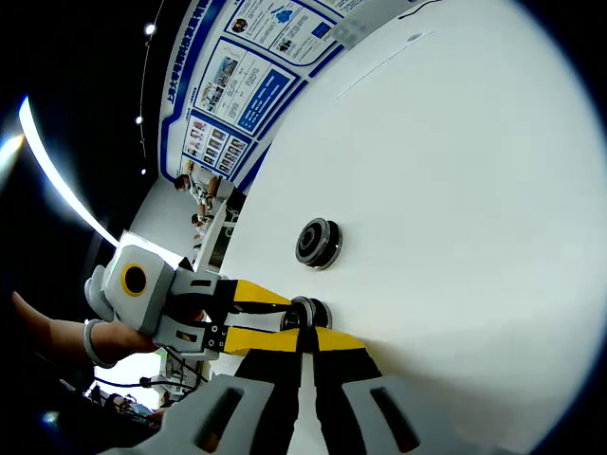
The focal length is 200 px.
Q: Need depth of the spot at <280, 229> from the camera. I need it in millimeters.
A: 287 mm.
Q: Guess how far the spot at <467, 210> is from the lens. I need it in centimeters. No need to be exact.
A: 8 cm.
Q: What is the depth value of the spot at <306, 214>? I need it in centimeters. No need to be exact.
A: 24 cm.
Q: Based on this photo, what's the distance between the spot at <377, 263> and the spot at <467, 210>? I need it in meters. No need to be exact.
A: 0.07 m.
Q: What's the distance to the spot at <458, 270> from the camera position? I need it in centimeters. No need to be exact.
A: 8 cm.
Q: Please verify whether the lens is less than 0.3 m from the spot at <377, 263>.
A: Yes.
